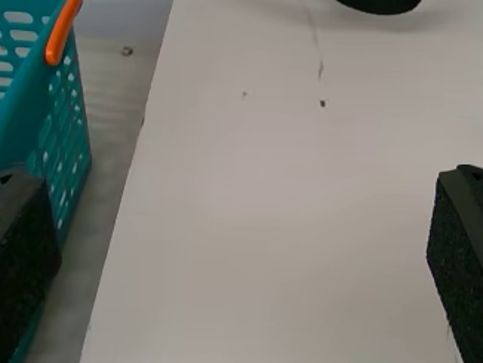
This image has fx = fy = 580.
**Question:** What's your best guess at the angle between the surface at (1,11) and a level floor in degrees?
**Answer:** 86 deg

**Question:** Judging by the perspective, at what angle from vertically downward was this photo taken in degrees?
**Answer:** 35 deg

